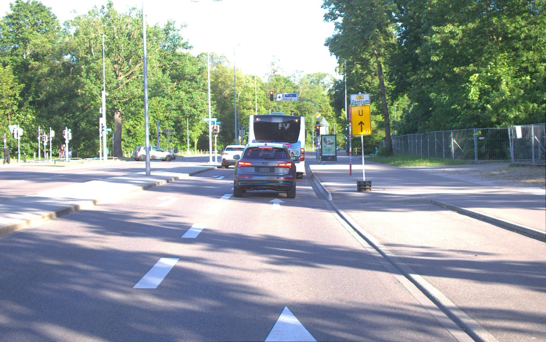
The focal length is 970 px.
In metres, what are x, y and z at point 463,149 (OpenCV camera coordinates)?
(12.56, -1.16, 63.56)

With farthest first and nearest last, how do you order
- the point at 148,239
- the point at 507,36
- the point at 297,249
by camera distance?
1. the point at 507,36
2. the point at 148,239
3. the point at 297,249

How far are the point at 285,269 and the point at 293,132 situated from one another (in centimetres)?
3036

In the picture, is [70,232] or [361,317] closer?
[361,317]

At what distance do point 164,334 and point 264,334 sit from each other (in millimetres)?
846

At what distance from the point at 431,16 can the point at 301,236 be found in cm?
5606

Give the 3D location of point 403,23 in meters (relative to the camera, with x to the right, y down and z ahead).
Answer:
(10.74, -11.58, 79.13)

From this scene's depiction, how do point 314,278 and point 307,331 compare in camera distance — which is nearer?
point 307,331

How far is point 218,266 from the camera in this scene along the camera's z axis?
12814 mm

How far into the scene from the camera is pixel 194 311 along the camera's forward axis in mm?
9220

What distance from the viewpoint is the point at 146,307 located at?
9438 mm

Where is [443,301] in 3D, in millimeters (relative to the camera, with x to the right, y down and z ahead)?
(1757, 1352, 9928)

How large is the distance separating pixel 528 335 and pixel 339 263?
538 centimetres

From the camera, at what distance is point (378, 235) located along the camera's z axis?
57.9 ft

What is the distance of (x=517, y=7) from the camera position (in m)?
63.7

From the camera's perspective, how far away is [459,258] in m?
13.4

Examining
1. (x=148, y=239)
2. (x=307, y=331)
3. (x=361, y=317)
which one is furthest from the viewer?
(x=148, y=239)

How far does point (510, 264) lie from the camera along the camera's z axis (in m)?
12.6

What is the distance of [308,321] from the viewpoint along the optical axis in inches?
349

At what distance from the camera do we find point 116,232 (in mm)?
17301

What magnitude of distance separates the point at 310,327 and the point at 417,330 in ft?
3.08

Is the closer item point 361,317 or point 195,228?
point 361,317

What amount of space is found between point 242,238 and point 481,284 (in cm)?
656
